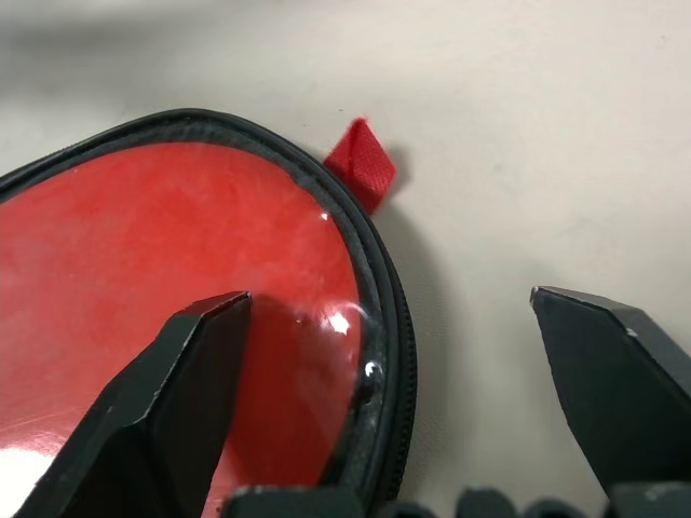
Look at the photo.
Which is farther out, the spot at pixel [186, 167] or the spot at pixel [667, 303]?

spot at pixel [186, 167]

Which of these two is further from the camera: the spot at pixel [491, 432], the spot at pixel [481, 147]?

spot at pixel [481, 147]

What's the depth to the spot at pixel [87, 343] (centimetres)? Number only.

10.8

